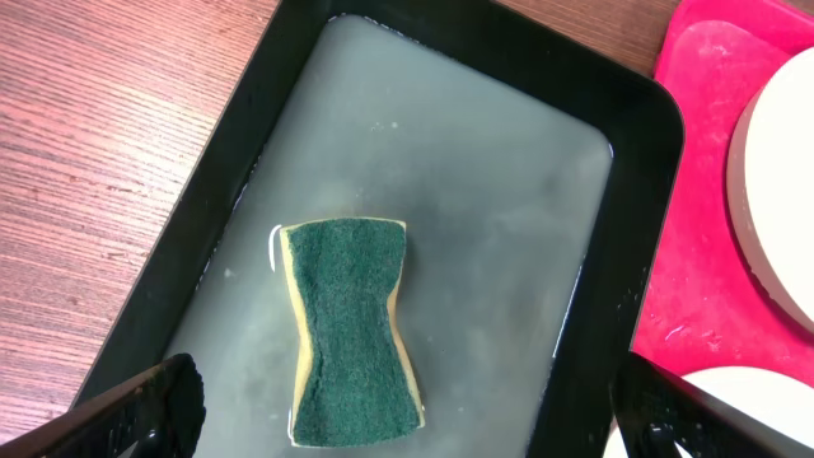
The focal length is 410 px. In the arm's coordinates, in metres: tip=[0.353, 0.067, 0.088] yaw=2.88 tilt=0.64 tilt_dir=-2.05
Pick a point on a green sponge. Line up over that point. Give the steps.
Green sponge: pixel (358, 402)
Where the gripper would land: (375, 342)
Error right in the picture: about -0.006 m
Error up in the picture: about -0.022 m
Picture right, in the arm's axes = (cos(yaw), sin(yaw)) = (cos(2.88), sin(2.88)) = (-0.966, 0.259)
Picture up, in the arm's axes = (-sin(yaw), cos(yaw)) = (-0.259, -0.966)
Move = error right * picture right + error up * picture up = -0.006 * (-0.966, 0.259) + (-0.022) * (-0.259, -0.966) = (0.011, 0.020) m
Target = tip + move = (0.353, 0.067) + (0.011, 0.020) = (0.364, 0.087) m
Distance to move = sqrt(0.011^2 + 0.020^2) = 0.023 m
Lined up before the move (within 0.02 m)? 0.023 >= 0.02, so no
